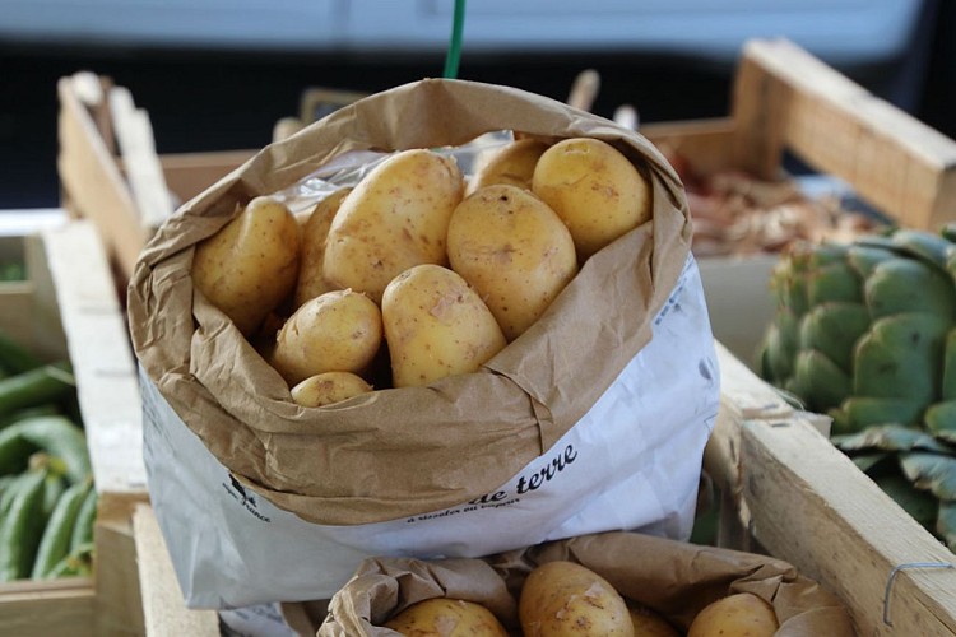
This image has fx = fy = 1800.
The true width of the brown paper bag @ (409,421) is 27.6 cm.
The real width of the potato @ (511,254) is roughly 5.5 cm.
